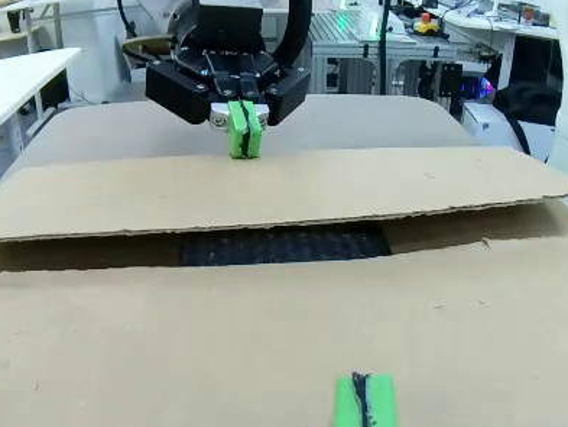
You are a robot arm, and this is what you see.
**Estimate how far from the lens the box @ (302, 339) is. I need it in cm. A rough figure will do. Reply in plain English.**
Close to 19 centimetres.

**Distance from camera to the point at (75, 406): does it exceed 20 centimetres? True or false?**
False.

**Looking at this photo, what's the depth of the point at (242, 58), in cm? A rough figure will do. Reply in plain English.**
41 centimetres, roughly.

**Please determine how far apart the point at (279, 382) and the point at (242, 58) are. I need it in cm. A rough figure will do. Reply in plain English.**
Looks like 30 centimetres.

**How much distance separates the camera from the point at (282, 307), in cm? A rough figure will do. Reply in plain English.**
Somewhere near 21 centimetres.

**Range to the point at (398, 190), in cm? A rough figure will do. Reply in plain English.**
28 centimetres, roughly.

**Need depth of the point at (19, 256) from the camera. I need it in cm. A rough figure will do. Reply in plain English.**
24 centimetres or so.

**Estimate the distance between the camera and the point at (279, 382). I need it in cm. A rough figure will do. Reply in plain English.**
Approximately 17 centimetres.

